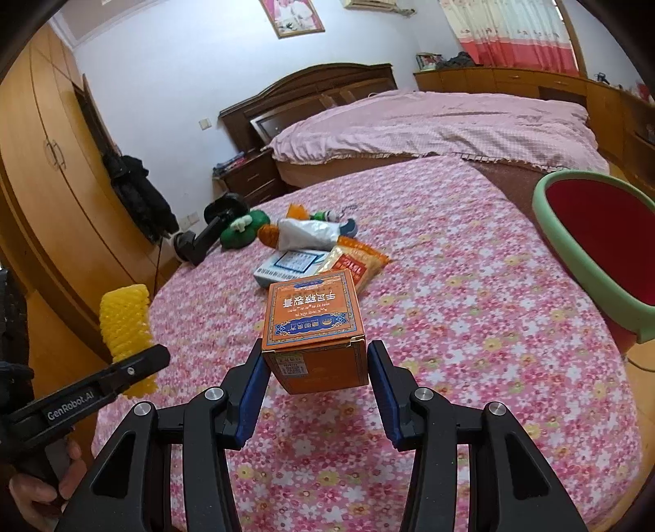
What would you say the width of the orange box is?
=> 4.3 centimetres
